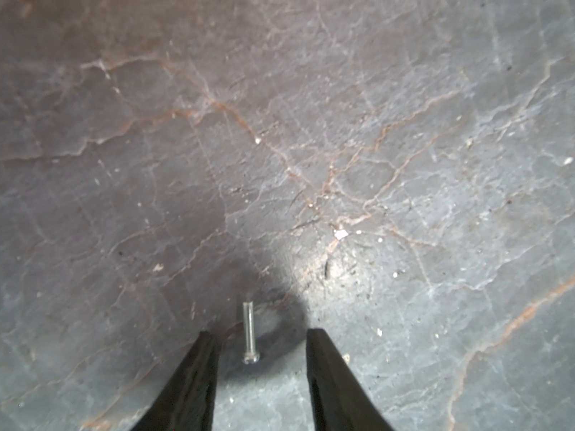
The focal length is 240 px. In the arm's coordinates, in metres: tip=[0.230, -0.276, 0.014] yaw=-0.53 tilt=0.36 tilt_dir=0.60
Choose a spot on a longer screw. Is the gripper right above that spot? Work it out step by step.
Longer screw: pixel (251, 355)
Spot straight below the gripper: (256, 339)
Gap right in the picture: about -0.002 m
Gap up in the picture: about -0.007 m
Picture right, in the arm's axes = (cos(yaw), sin(yaw)) = (cos(-0.53), sin(-0.53)) = (0.863, -0.506)
Picture up, in the arm's axes = (-sin(yaw), cos(yaw)) = (0.506, 0.863)
Move = gap right * picture right + gap up * picture up = -0.002 * (0.863, -0.506) + (-0.007) * (0.506, 0.863) = (-0.005, -0.005) m
Goal = tip + move = (0.230, -0.276) + (-0.005, -0.005) = (0.225, -0.281) m
Distance to move = sqrt((-0.005)^2 + (-0.005)^2) = 0.007 m
Lined up (within 0.02 m)? 0.007 < 0.02, so yes
